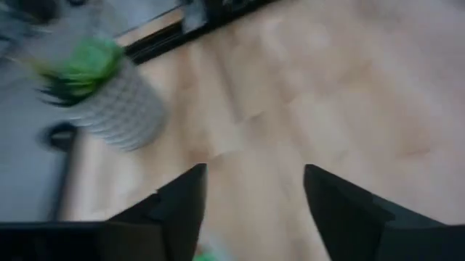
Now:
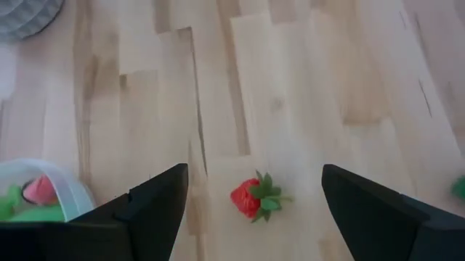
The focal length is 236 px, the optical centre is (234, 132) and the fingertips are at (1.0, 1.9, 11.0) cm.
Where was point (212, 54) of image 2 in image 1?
[281, 129]
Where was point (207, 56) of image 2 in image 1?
[277, 132]
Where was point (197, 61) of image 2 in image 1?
[270, 136]
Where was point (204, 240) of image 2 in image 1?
out of view
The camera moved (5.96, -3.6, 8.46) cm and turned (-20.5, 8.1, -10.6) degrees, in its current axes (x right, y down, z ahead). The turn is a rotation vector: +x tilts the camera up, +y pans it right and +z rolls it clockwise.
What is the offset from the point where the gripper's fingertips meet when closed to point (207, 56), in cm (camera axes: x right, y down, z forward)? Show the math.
Match in image 1: (277, 132)
Lens distortion: small
Corrected for the turn = (277, 132) rotated by (20.5, -8.1, 10.6) degrees = (252, 50)
Shift in x = 252 - 207 = 45 px
Pixels from centre = 252 - 234 = 18 px
Depth = (focal length · move right - pixels from centre · move ahead) / shift = (236 · 5.96 - 18 · 8.46) / 45 = (1406.56 - 152.28) / 45 = 1254.28 / 45 = 27.9 cm
Right of the camera = (x - centre x) · depth / focal length = (207 - 234) · 27.9 / 236 = -3.2 cm
Down from the camera = (y - centre y) · depth / focal length = (56 - 132) · 27.9 / 236 = -9.0 cm
From the fingertips = (right, down, depth) - fingertips = (-3.2, -9.0, 27.9) - (1.0, 1.9, 11.0) = (-4.2, -10.9, 16.9) cm
Between the fingers? no
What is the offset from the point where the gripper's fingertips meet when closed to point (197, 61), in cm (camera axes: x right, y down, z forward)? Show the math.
Match in image 1: (270, 136)
Lens distortion: small
Corrected for the turn = (270, 136) rotated by (20.5, -8.1, 10.6) degrees = (244, 53)
Shift in x = 244 - 197 = 47 px
Pixels from centre = 244 - 234 = 10 px
Depth = (focal length · move right - pixels from centre · move ahead) / shift = (236 · 5.96 - 10 · 8.46) / 47 = (1406.56 - 84.6) / 47 = 1321.96 / 47 = 28.1 cm
Right of the camera = (x - centre x) · depth / focal length = (197 - 234) · 28.1 / 236 = -4.4 cm
Down from the camera = (y - centre y) · depth / focal length = (61 - 132) · 28.1 / 236 = -8.5 cm
From the fingertips = (right, down, depth) - fingertips = (-4.4, -8.5, 28.1) - (1.0, 1.9, 11.0) = (-5.4, -10.4, 17.1) cm
Between the fingers? no
